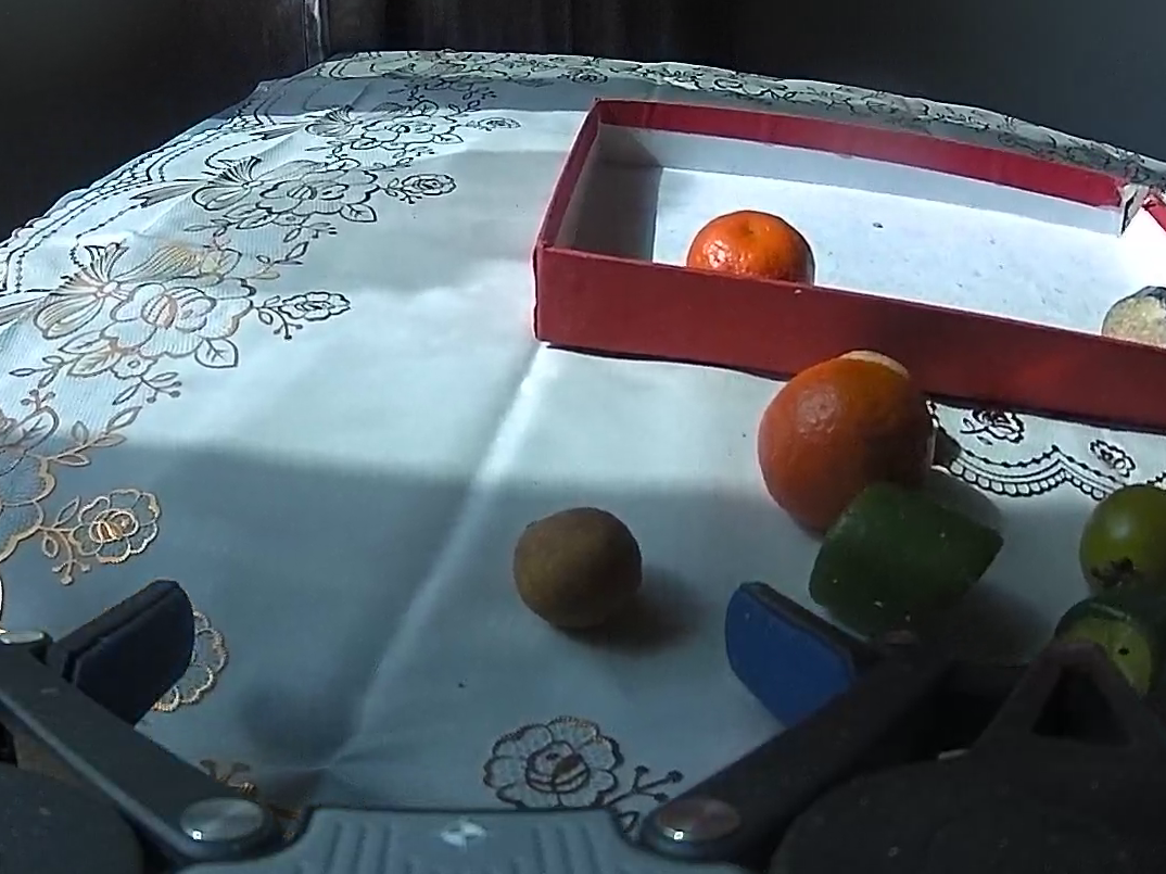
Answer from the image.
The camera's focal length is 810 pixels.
Do you see a brown round fruit anywhere? Reply YES or NO.
Answer: YES
